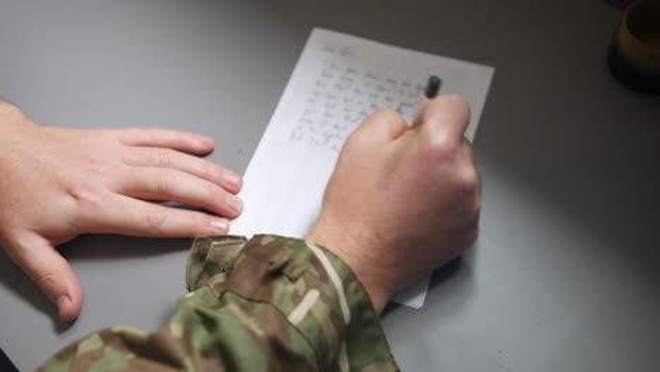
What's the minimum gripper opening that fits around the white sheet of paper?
Approximately 164 mm
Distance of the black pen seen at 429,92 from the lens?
Approximately 476 mm
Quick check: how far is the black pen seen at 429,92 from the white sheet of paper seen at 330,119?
Approximately 84 mm
